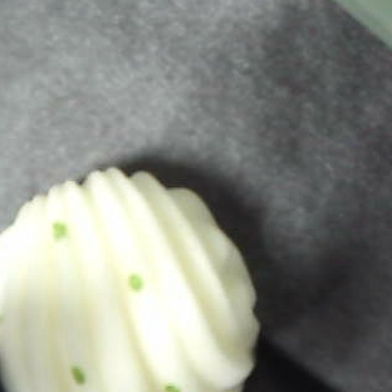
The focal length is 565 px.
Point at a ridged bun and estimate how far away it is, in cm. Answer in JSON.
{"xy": [121, 283], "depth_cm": 9.2}
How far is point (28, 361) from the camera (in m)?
0.095
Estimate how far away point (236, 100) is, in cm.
11.6
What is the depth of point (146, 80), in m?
0.118
